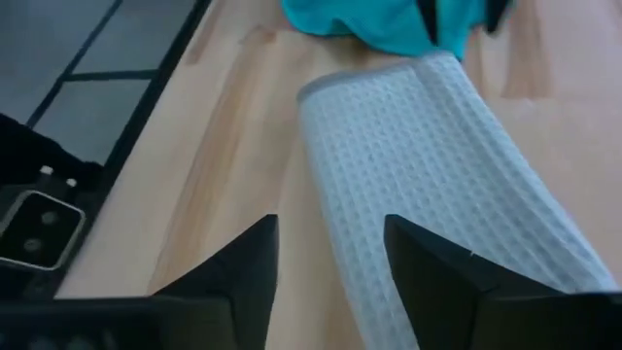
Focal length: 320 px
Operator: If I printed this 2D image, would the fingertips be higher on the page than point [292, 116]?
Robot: No.
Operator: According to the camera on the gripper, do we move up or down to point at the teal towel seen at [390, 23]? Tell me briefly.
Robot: Move the hand up.
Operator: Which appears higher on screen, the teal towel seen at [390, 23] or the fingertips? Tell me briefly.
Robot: In the image, the teal towel seen at [390, 23] appears higher than the fingertips.
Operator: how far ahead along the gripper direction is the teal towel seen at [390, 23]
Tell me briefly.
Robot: 18.5 centimetres more.
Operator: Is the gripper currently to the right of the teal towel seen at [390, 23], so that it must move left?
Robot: no
